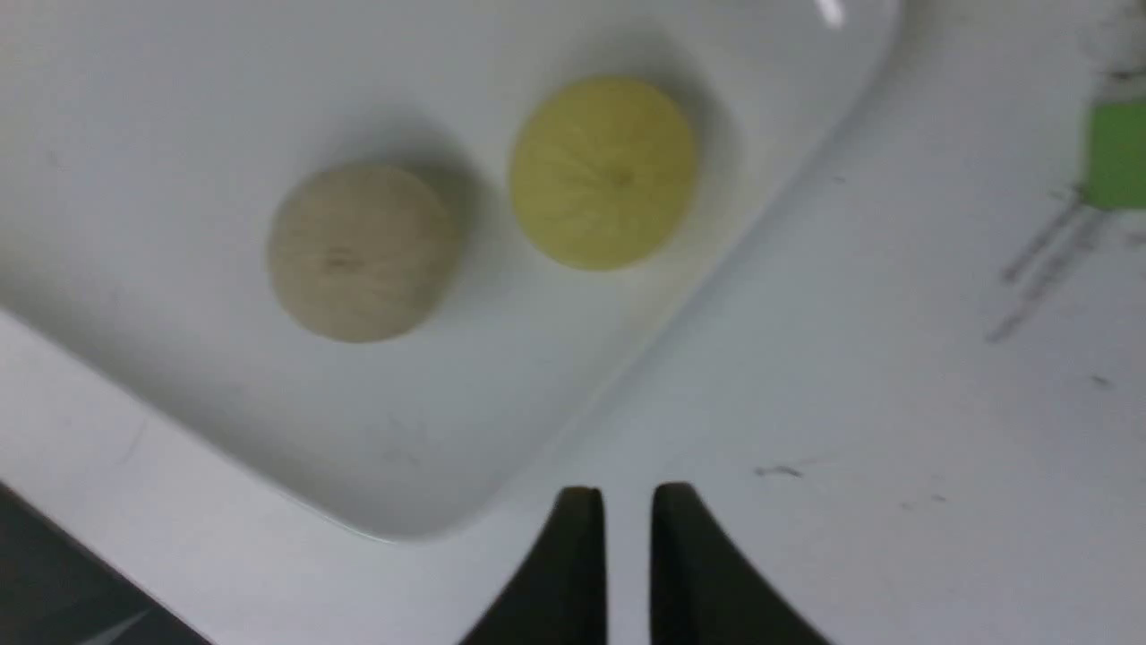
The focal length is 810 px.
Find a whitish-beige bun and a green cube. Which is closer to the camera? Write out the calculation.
Whitish-beige bun: pixel (363, 253), depth ≈ 22.2 cm
Green cube: pixel (1115, 152), depth ≈ 25.7 cm
Comparison: 22.2 < 25.7
Closer: whitish-beige bun
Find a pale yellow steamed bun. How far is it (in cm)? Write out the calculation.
Pixel: (602, 173)
Opposite edges: (587, 269), (619, 76)
Apparent size = sqrt((619 - 587)^2 + (269 - 76)^2) = 196 px
True size ≈ 5.5 cm
Distance from the camera = focal length * true size / apparent size = 810 * 5.5 / 196 = 22.7 cm
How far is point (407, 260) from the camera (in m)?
0.226
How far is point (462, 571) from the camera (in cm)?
28.7
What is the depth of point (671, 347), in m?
0.280
